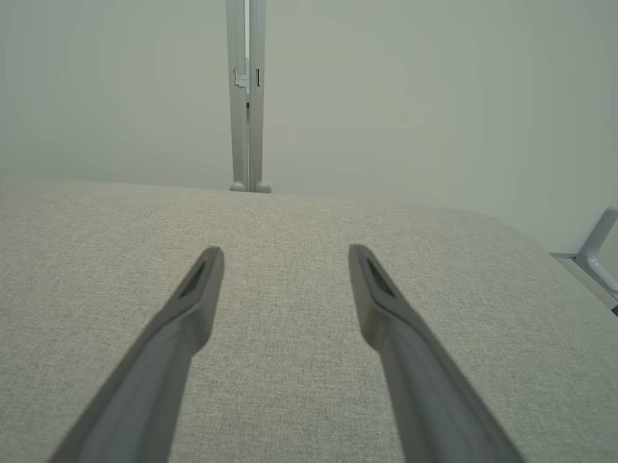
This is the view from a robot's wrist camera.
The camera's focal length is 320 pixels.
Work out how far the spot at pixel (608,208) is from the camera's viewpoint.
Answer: About 0.87 m
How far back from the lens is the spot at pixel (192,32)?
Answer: About 0.60 m
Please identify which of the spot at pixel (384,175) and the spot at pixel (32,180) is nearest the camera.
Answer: The spot at pixel (32,180)
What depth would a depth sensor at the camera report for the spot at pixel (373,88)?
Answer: About 0.67 m
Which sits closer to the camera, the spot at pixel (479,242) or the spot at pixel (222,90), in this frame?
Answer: The spot at pixel (479,242)
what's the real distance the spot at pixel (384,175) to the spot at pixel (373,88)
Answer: About 0.19 m
